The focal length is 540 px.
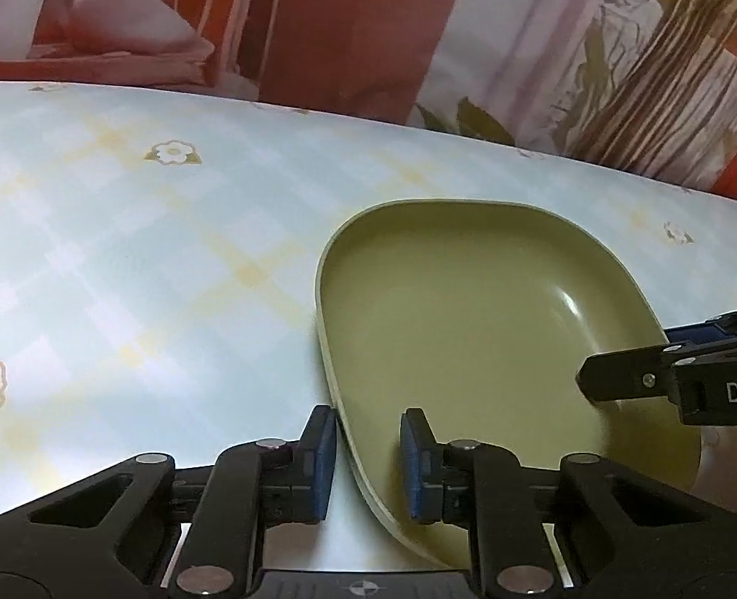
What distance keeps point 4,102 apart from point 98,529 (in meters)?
0.275

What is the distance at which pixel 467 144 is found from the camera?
1.056ft

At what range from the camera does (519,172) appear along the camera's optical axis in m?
0.312

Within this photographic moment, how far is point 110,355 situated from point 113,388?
1.3 centimetres

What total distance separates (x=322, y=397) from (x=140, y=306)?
0.250ft

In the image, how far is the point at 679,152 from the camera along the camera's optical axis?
0.398m

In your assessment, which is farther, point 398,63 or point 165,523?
point 398,63

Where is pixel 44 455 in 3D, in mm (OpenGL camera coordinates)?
(-105, -51, -149)

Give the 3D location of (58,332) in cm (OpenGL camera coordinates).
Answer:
(-11.3, -1.2, -17.6)

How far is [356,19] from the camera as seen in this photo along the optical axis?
32.4cm

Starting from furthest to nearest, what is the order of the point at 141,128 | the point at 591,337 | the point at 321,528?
the point at 141,128 > the point at 591,337 > the point at 321,528

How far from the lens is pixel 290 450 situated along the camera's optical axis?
0.361ft

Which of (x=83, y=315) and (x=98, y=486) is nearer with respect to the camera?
(x=98, y=486)

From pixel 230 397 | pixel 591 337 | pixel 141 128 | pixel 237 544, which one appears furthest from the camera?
pixel 141 128

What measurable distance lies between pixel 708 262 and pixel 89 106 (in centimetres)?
39.1

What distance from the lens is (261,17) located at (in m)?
0.320

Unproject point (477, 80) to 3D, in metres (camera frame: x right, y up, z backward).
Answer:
(0.078, 0.157, -0.363)

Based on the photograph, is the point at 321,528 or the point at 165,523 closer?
the point at 165,523

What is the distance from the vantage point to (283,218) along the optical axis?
0.773 feet

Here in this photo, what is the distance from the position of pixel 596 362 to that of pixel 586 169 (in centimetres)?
19.6

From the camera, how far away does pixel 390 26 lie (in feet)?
1.080

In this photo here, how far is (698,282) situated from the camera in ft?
0.969

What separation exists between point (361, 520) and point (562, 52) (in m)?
0.332
